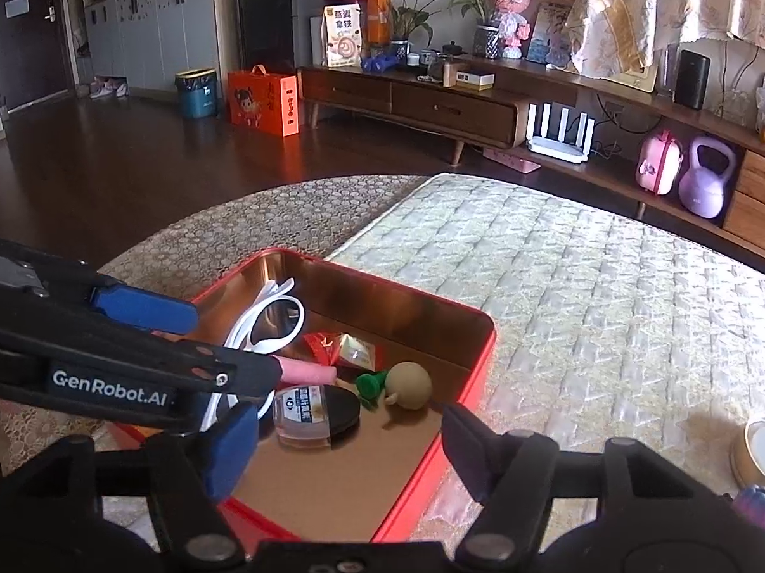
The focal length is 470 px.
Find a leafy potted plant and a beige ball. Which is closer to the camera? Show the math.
Leafy potted plant: pixel (409, 16), depth ~ 193.8 cm
Beige ball: pixel (409, 385), depth ~ 28.8 cm
Compare the depths: 28.8 < 193.8
Closer to the camera: beige ball
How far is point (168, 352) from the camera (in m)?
0.141
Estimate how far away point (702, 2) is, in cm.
102.0
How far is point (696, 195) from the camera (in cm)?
122.7
